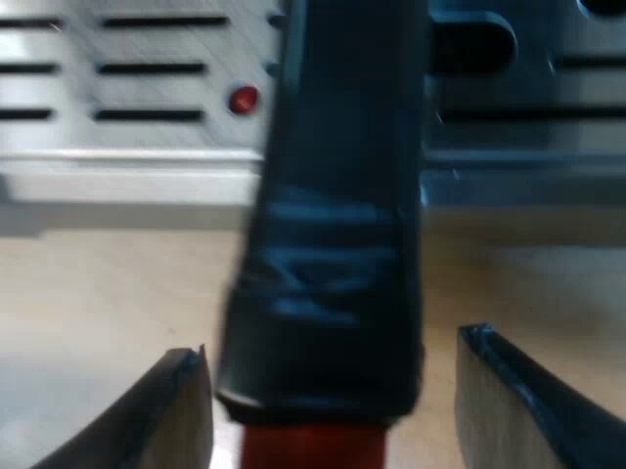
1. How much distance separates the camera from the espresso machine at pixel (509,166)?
The depth is 0.18 metres.
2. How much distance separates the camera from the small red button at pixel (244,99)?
The depth is 0.19 metres.
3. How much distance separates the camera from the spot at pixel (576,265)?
The depth is 0.23 metres.
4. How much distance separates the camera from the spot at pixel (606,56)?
The depth is 0.18 metres.
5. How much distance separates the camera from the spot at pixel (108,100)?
The depth is 0.19 metres.
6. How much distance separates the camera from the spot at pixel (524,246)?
The depth is 0.23 metres.
